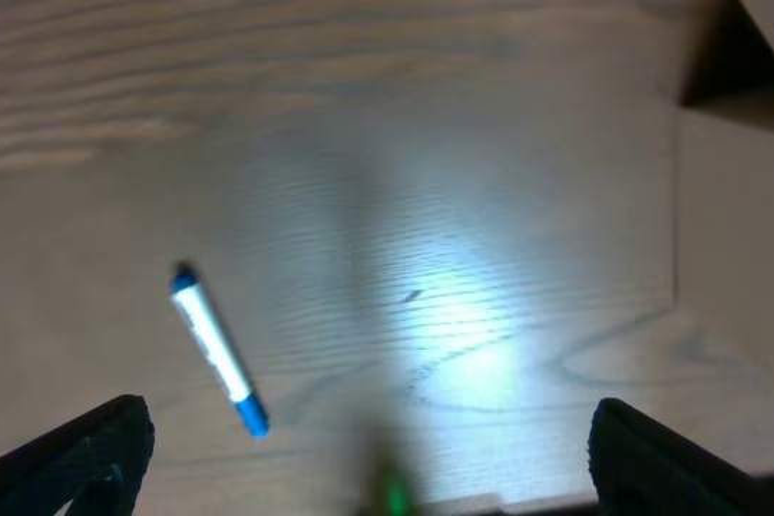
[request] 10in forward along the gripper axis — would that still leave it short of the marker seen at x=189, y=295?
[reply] No.
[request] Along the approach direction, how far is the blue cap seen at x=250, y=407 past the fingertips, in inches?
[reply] 7.0in.
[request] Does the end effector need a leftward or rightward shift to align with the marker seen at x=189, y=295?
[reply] Left.
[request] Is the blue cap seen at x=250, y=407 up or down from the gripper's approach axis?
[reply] Down.
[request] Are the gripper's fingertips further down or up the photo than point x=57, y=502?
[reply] Up.
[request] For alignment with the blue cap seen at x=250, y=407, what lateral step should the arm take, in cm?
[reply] 8.0cm to the left.
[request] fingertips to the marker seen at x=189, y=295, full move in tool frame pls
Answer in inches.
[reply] 4.3in to the left; 3.0in down; 7.1in forward.
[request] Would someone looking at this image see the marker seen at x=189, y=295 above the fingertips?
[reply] Yes.
